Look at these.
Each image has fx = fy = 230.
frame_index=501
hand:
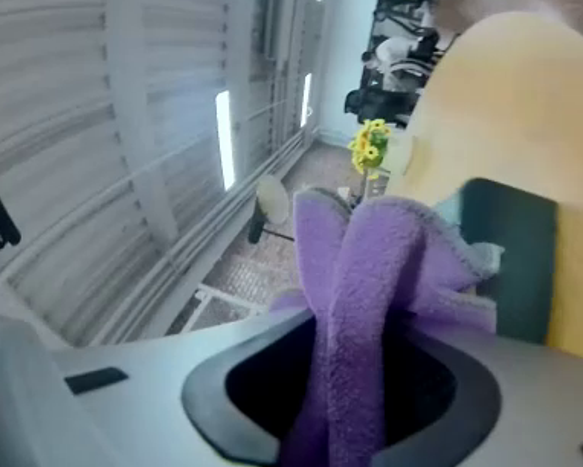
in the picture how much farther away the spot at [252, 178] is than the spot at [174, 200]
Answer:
approx. 1.15 meters
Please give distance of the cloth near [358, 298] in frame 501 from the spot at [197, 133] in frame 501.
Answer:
approx. 3.39 meters
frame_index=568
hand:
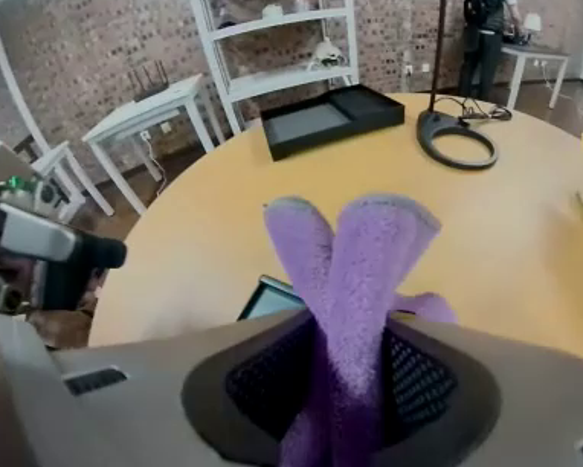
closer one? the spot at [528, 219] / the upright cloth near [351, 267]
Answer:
the upright cloth near [351, 267]
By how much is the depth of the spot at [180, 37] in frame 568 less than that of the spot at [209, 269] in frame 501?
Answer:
1.60 meters
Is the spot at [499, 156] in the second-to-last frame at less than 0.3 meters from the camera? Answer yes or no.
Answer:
yes
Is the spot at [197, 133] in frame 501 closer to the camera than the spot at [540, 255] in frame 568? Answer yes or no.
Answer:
no
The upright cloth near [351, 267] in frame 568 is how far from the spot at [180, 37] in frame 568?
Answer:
approx. 2.54 meters
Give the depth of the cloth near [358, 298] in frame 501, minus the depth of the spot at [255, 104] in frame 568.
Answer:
-2.05 meters
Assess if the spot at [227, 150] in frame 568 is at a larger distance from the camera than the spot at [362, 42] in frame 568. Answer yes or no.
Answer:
no
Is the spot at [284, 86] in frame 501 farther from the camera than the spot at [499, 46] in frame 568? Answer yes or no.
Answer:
yes
